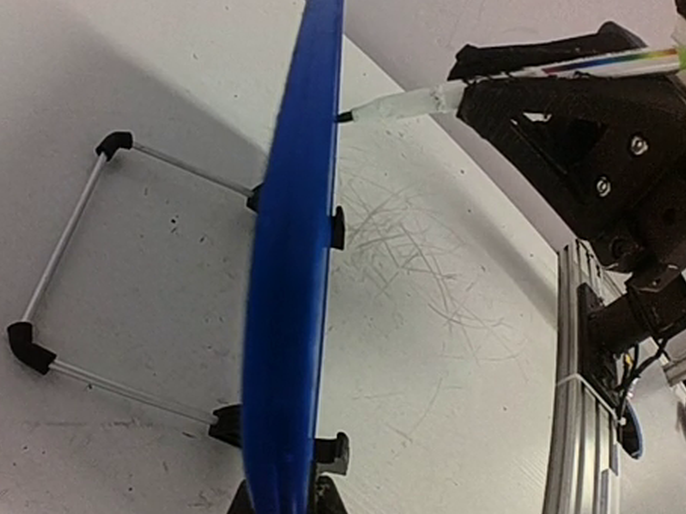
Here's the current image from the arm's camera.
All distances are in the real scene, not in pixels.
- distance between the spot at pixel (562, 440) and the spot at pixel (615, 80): 378 mm
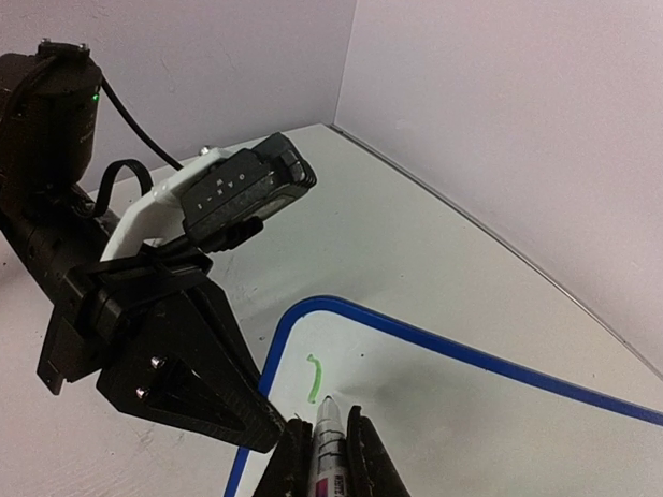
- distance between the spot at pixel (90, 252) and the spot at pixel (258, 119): 521 mm
